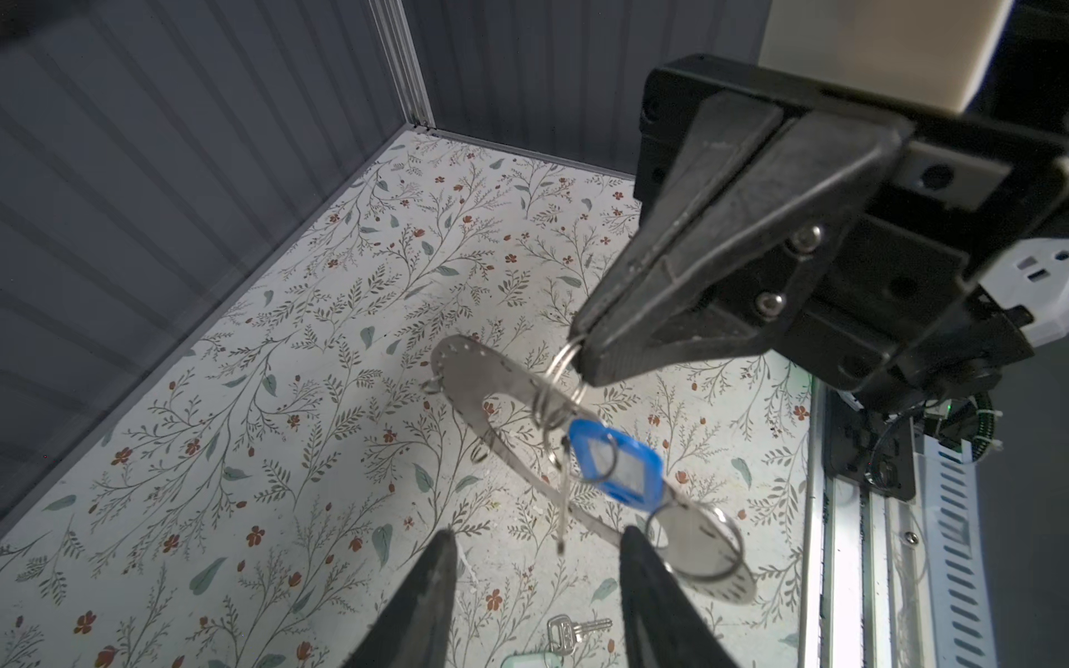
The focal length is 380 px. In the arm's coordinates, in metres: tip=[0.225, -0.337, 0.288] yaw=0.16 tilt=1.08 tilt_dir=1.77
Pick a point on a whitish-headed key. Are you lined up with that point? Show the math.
Whitish-headed key: pixel (565, 634)
Spot straight below the gripper: (558, 597)
Gap right in the picture: about 0.005 m
Gap up in the picture: about -0.024 m
Picture right, in the arm's axes = (cos(yaw), sin(yaw)) = (cos(0.16), sin(0.16)) = (0.987, 0.159)
Picture up, in the arm's axes = (-sin(yaw), cos(yaw)) = (-0.159, 0.987)
Move = gap right * picture right + gap up * picture up = 0.005 * (0.987, 0.159) + (-0.024) * (-0.159, 0.987) = (0.009, -0.023) m
Target = tip + move = (0.225, -0.337) + (0.009, -0.023) = (0.234, -0.360) m
Distance to move = sqrt(0.009^2 + (-0.023)^2) = 0.025 m
Lined up (within 0.02 m)? 0.025 >= 0.02, so no
